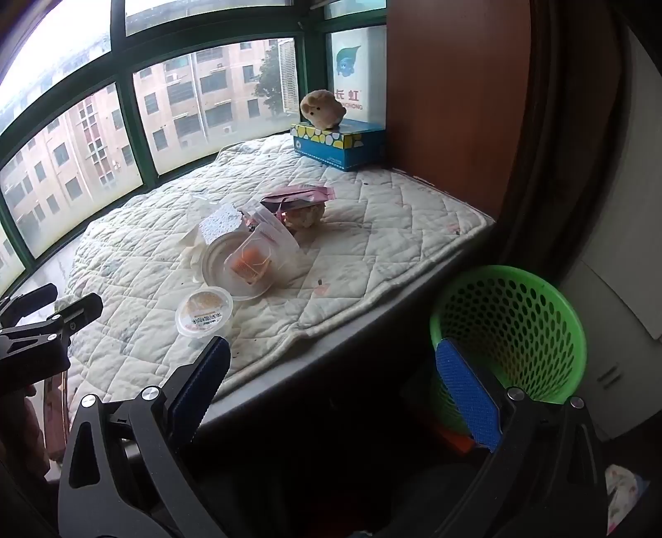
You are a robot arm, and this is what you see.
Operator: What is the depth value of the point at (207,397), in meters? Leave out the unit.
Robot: 0.08
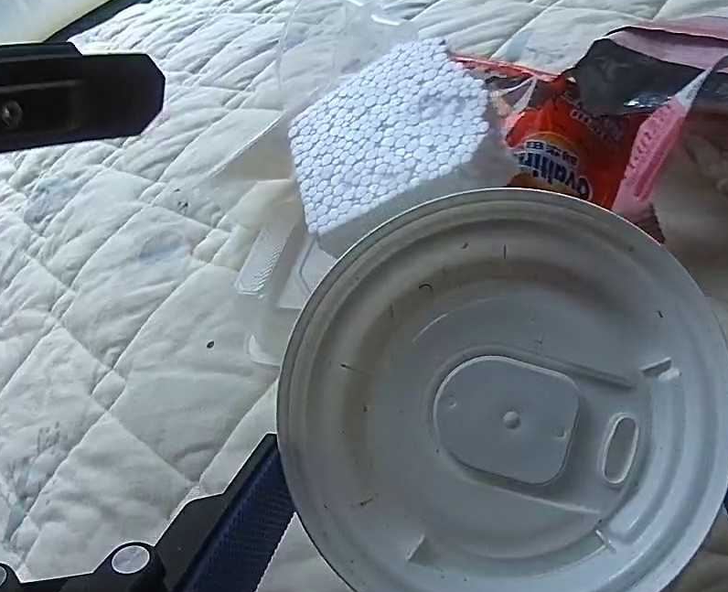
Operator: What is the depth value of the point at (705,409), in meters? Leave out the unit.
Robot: 0.10
